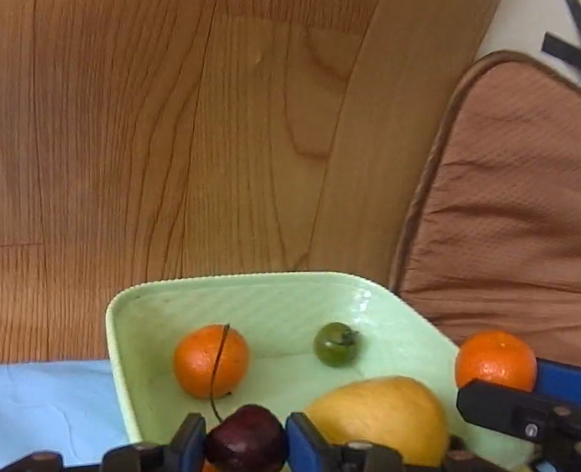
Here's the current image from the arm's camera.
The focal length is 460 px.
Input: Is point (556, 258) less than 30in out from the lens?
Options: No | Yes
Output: Yes
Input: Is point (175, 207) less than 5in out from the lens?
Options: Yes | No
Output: No
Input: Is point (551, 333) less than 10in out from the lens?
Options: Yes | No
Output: No
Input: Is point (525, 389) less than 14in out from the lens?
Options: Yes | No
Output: Yes
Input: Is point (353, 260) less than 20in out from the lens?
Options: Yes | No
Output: Yes
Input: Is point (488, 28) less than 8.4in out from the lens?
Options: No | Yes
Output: No
